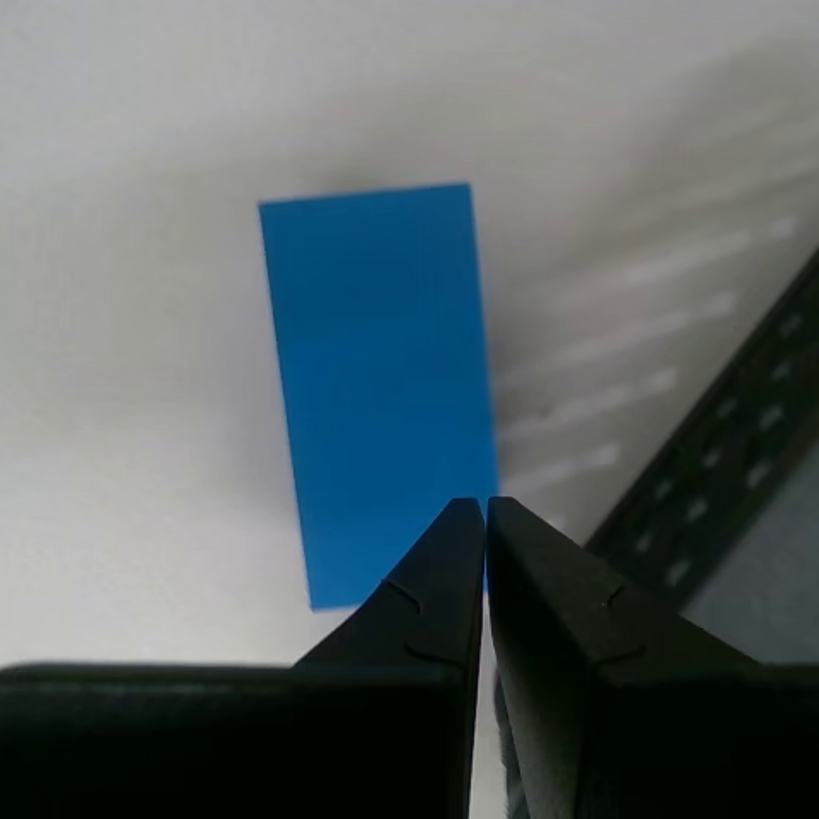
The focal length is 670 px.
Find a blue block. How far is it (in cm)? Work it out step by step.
Location: (374, 272)
Edge pixels: (286, 406), (489, 382)
Size in the image = √((489 − 286)² + (406 − 382)²) = 204 px
Actual size ≈ 3.9 cm
Depth = focal length × actual size / size in the image = 670 × 3.9 / 204 = 12.8 cm
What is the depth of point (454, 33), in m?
0.166
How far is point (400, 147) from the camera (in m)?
0.166
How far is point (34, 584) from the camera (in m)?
0.161
